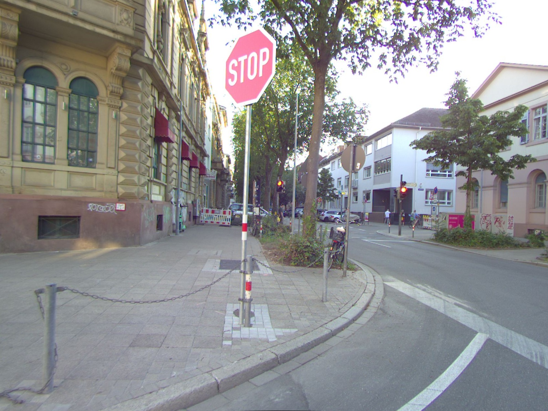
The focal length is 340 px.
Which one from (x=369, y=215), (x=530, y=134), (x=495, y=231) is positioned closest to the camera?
(x=495, y=231)

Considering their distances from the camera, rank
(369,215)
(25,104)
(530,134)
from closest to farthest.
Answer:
(25,104) < (530,134) < (369,215)

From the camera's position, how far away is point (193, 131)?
74.2ft

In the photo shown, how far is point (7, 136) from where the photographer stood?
25.5 ft

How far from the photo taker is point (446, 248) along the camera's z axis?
46.4 feet

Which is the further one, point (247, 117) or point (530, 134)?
point (530, 134)

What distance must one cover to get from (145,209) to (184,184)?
28.9ft

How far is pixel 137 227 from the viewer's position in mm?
9680

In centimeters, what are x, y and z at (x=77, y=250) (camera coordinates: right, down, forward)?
(-480, 105, 834)

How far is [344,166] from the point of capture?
7.41 m

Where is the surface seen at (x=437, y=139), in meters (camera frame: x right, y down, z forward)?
(8.29, -3.20, 16.88)

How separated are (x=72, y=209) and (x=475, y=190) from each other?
82.3 ft

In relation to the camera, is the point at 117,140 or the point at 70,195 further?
the point at 117,140

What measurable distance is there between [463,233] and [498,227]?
379 centimetres

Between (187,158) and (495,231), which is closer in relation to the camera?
(187,158)

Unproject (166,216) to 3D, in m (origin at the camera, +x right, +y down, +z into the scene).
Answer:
(-4.29, 0.44, 13.63)

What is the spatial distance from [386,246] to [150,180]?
31.6ft

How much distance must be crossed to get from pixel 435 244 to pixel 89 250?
1473 cm

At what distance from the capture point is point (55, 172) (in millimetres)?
8395

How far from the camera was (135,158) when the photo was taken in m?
9.58

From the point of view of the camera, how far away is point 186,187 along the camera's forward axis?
1949cm

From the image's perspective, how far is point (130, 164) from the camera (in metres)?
9.39

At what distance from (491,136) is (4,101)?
16.9 metres
